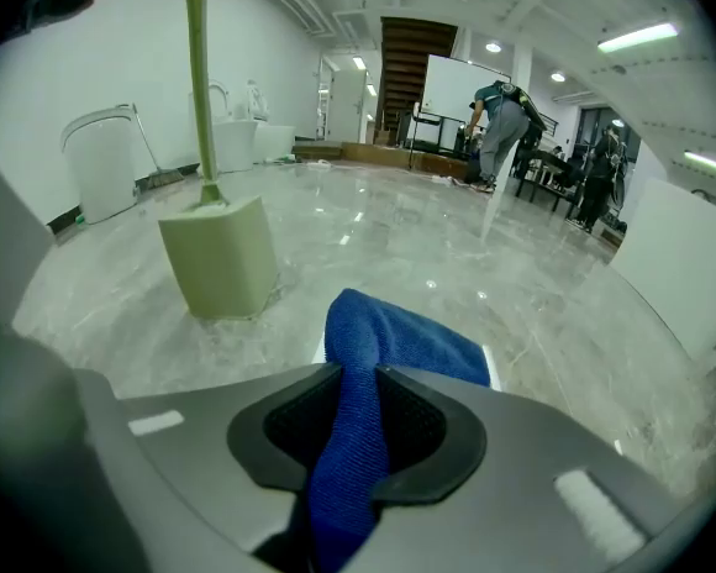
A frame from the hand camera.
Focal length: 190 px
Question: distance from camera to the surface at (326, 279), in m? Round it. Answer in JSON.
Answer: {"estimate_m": 0.25}

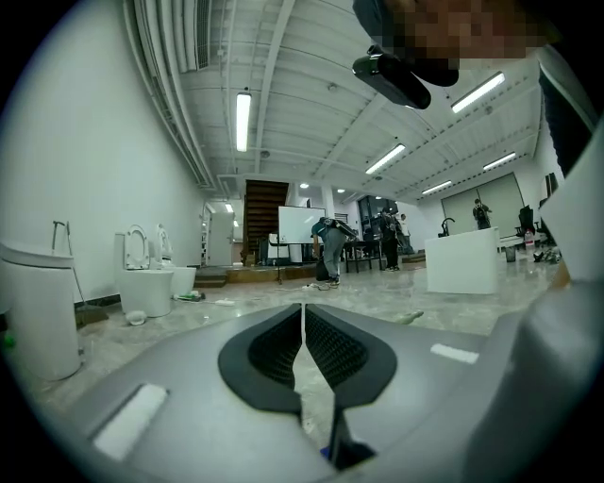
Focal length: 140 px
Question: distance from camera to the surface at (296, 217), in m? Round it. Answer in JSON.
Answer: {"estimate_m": 3.20}

